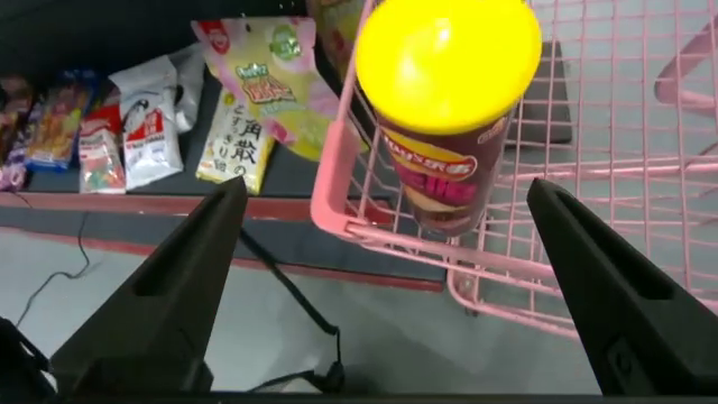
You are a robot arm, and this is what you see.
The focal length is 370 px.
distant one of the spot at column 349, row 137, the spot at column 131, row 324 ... spot at column 349, row 137
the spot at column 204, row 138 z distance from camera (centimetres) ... 63.3
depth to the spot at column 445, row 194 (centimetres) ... 20.9
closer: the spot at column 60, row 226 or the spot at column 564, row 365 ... spot at column 564, row 365
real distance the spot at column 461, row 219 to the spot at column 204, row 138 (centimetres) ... 51.9
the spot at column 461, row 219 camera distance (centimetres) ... 25.4
